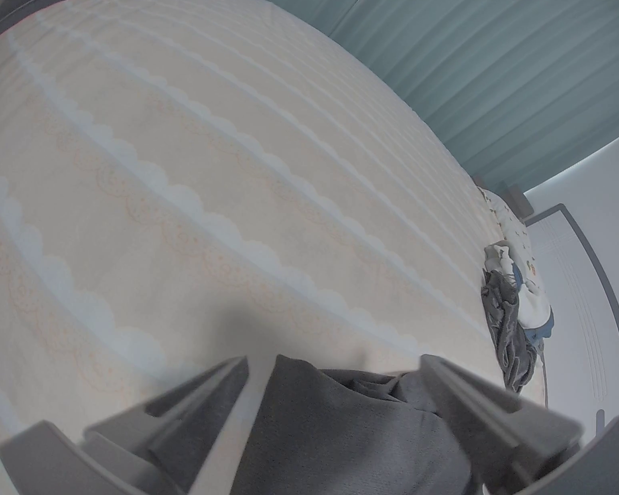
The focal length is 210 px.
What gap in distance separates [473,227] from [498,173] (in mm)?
1247

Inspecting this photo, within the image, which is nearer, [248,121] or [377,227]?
[248,121]

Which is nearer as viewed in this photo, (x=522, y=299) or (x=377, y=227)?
(x=377, y=227)

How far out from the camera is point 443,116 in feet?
3.346

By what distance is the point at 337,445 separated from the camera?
7.7 centimetres

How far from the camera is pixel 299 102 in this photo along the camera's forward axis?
0.775ft

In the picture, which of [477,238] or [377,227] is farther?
[477,238]

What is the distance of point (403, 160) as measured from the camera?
347mm

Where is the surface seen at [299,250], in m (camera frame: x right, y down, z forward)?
(-0.007, 0.002, 0.143)

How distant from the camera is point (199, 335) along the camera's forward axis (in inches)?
3.59

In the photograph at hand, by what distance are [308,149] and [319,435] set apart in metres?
0.223

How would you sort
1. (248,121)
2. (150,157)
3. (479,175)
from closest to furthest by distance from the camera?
1. (150,157)
2. (248,121)
3. (479,175)

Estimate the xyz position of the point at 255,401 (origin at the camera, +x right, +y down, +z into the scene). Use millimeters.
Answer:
(-29, 77, 88)

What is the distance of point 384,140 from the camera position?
13.21 inches

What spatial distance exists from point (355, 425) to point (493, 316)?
35.8 cm

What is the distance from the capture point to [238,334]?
0.101 metres

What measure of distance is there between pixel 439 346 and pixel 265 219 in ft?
0.682

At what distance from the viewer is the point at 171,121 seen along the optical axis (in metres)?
0.130

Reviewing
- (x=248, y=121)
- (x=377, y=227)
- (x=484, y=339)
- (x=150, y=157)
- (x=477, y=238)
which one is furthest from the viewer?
(x=477, y=238)

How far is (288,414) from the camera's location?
79mm

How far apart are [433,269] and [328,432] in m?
0.222

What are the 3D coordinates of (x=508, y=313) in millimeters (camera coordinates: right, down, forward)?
(350, 114, 258)

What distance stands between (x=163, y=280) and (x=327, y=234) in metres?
0.114
